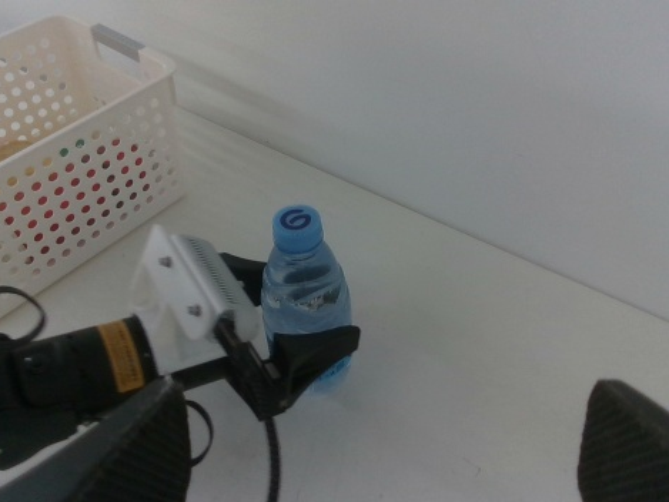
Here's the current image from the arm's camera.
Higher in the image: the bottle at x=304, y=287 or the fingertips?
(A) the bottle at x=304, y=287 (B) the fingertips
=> A
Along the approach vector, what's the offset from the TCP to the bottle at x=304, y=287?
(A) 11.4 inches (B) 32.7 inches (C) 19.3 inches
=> A
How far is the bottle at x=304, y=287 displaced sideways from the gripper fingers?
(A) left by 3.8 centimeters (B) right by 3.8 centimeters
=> A
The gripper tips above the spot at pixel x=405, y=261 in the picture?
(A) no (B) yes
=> A
